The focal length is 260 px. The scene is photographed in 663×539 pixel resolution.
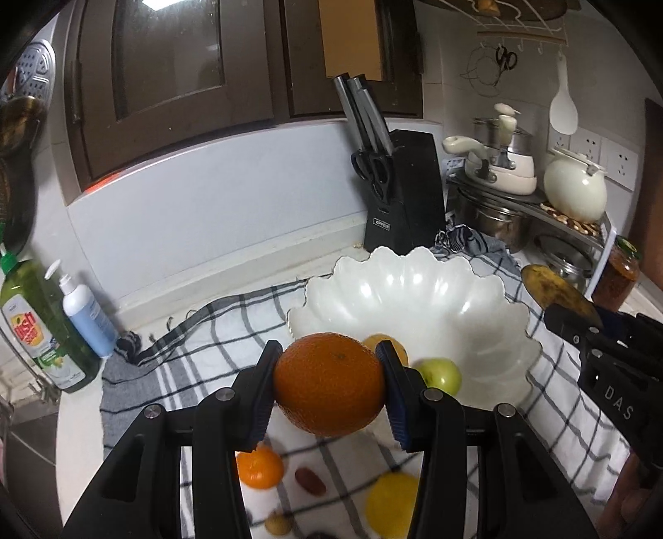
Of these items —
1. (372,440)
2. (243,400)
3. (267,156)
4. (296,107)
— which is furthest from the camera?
(296,107)

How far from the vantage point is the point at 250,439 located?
0.199 ft

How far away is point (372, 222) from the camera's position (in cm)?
46.0

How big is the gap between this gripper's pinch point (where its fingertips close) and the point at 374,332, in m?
0.210

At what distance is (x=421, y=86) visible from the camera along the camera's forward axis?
478mm

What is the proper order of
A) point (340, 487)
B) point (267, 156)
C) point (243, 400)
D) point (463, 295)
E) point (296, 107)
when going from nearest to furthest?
1. point (243, 400)
2. point (340, 487)
3. point (463, 295)
4. point (267, 156)
5. point (296, 107)

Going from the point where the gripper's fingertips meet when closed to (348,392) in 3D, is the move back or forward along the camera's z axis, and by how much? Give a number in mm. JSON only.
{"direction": "back", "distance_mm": 48}

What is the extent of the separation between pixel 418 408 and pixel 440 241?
1.532ft

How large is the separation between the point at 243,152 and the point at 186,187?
0.103m

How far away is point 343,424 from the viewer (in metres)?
0.081

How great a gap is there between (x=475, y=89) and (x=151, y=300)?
2.756 feet

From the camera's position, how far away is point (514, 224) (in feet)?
1.361

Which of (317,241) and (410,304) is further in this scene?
(317,241)

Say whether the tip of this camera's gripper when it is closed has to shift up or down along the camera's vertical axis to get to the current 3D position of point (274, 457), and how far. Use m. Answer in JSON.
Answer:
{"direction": "down", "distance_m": 0.122}

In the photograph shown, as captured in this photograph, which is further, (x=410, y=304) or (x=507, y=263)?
(x=507, y=263)

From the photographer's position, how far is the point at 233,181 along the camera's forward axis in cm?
35.7

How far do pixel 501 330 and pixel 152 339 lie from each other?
514 mm

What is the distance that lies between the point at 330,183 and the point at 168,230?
294mm

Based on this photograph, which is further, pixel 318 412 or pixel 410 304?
pixel 410 304

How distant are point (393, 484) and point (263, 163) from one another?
43.6cm

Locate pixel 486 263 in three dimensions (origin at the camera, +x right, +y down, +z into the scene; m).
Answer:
(0.306, -0.035, 0.428)

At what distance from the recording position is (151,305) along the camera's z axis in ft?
1.190

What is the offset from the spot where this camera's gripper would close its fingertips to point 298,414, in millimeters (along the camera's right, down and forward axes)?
(-11, 13, -47)

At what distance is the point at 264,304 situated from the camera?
0.388 metres

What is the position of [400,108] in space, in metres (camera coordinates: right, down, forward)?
(0.174, -0.416, 0.494)

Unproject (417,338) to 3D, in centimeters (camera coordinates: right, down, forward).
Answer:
(11.7, 7.4, 31.6)

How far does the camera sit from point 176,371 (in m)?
0.293
